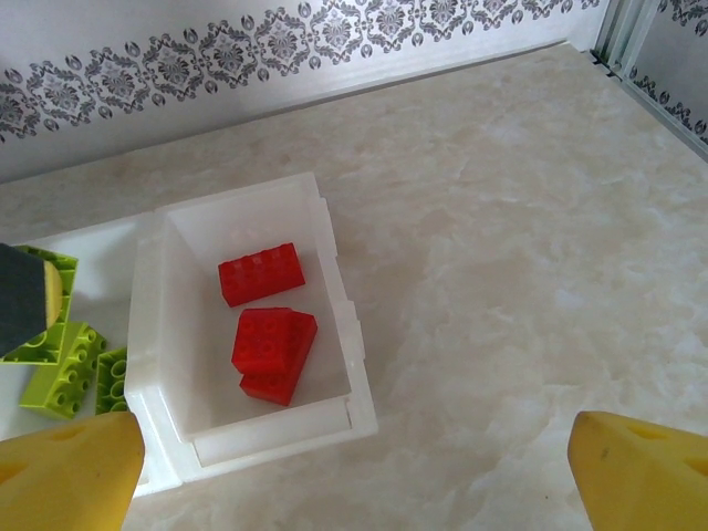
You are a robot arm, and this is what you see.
With left and right reversed by mistake, which of the red lego at pixel (263, 273) or the lime green lego at pixel (58, 387) would be picked as 'the one on the right'?
A. the lime green lego
B. the red lego
A
Which object has less sideways clearance from the picture's left border, the red lego at pixel (263, 273) or the lime green lego at pixel (58, 387)?
A. the red lego
B. the lime green lego
B
Zoomed in at the bottom of this image and scrolling up, which of the lime green lego at pixel (58, 387) or the red lego at pixel (263, 273) comes into view first?
A. the lime green lego
B. the red lego
A
